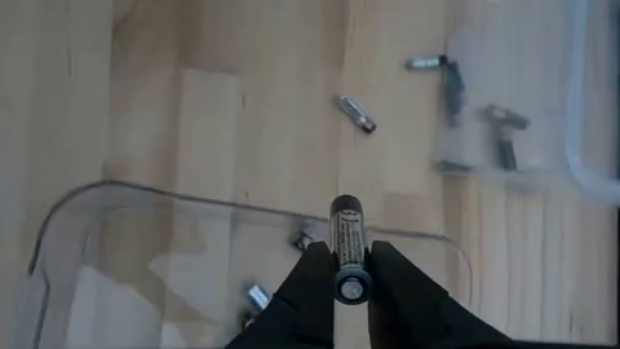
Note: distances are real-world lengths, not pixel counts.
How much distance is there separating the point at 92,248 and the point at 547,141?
0.46 m

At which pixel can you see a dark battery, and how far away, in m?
(348, 242), 0.099 m

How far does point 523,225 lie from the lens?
1.462 ft

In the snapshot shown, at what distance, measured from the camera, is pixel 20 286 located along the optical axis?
25.9 centimetres

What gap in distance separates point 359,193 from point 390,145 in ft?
0.18

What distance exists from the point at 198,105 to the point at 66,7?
107 millimetres

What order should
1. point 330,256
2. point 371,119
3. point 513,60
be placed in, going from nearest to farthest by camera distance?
point 330,256
point 371,119
point 513,60

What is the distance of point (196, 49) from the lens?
0.32 m

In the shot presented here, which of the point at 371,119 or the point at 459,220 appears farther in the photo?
the point at 459,220

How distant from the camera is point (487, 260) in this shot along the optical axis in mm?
422

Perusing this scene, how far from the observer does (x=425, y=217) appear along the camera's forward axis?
1.290 ft

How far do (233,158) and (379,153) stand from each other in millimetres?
132

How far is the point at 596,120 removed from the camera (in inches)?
19.78

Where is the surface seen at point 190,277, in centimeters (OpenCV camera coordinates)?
(-8.7, 7.5, 30.2)

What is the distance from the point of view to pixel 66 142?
0.904ft

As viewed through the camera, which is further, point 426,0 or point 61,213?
point 426,0

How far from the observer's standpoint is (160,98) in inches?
11.90

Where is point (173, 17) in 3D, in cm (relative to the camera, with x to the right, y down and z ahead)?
(-10.1, -11.6, 31.0)
